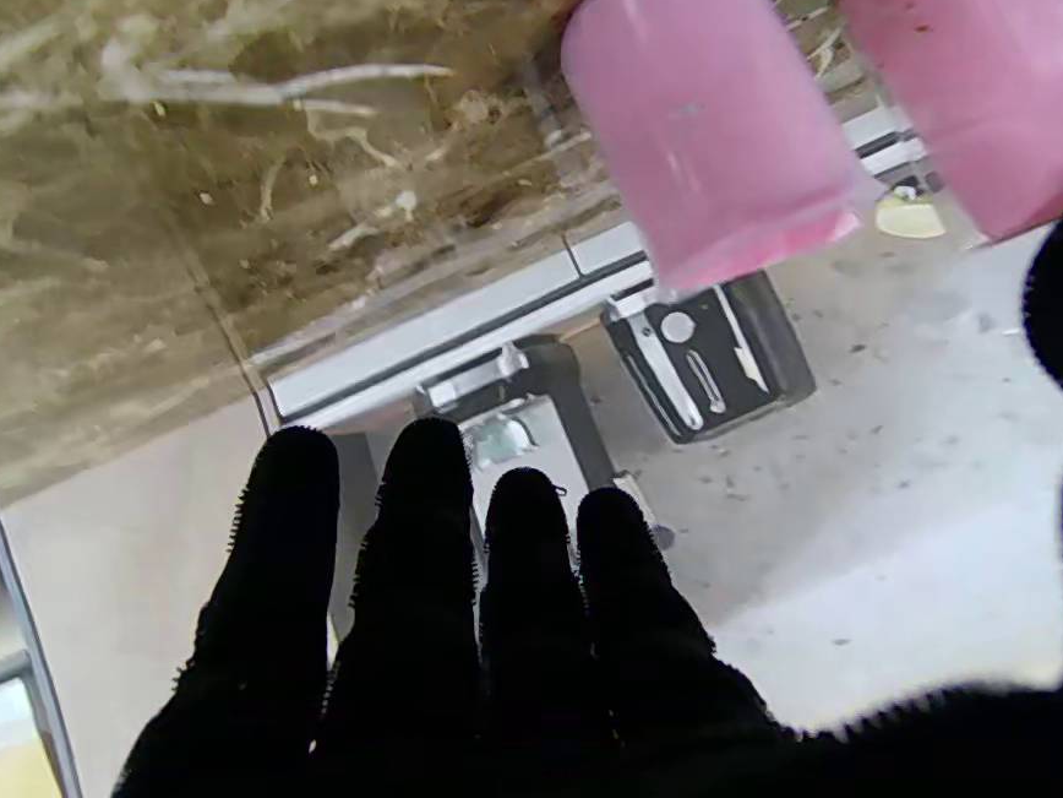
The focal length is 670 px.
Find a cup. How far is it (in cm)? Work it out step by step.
Pixel: (709, 113)
Opposite edges: (605, 158), (808, 64)
Size in the image = √((808 - 605)² + (158 - 64)²) = 224 px
Actual size ≈ 5.9 cm
Depth = focal length × actual size / size in the image = 670 × 5.9 / 224 = 17.6 cm
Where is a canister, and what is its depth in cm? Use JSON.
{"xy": [1010, 61], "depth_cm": 19.2}
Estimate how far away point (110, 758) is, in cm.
45.3
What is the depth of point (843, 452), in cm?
41.4
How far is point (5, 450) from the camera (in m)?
0.354
